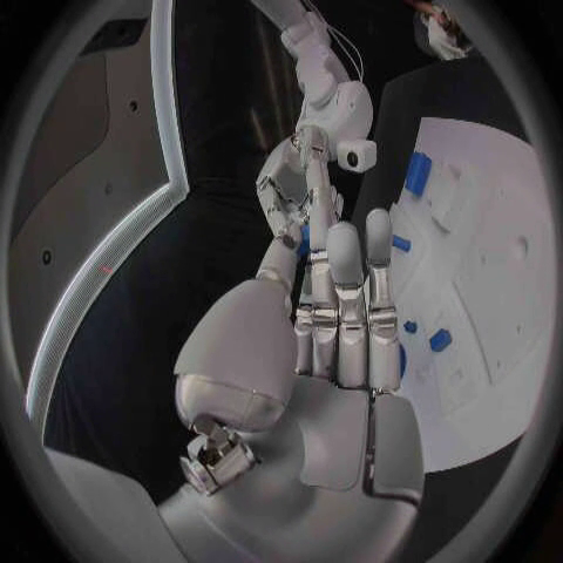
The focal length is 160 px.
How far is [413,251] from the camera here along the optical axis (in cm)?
22.9

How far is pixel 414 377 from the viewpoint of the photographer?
16.9 centimetres

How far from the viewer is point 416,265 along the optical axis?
21.6 cm

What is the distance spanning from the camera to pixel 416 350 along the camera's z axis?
7.11 inches

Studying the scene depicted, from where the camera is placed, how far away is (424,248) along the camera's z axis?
201mm

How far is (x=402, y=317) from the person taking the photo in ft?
0.77

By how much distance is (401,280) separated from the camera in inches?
10.07

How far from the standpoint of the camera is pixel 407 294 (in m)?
0.23
